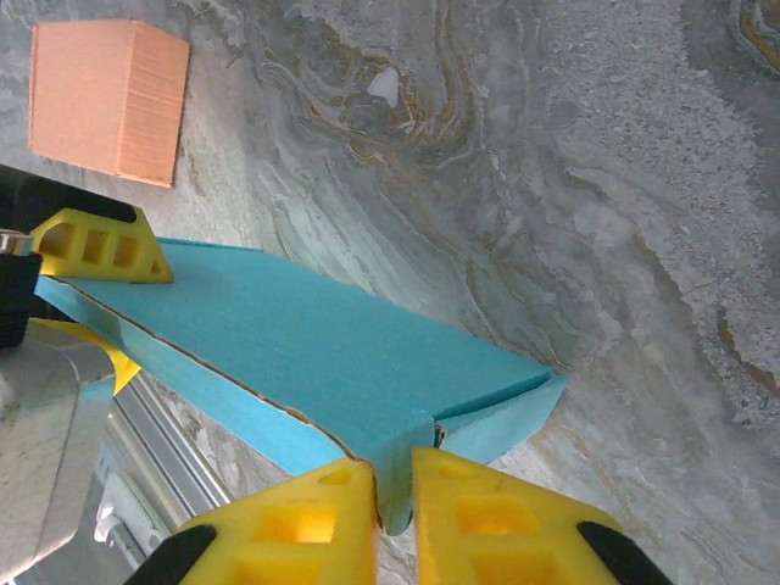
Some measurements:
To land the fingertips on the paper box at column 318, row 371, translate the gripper 2.0 cm left, 0.2 cm up and 3.3 cm forward.
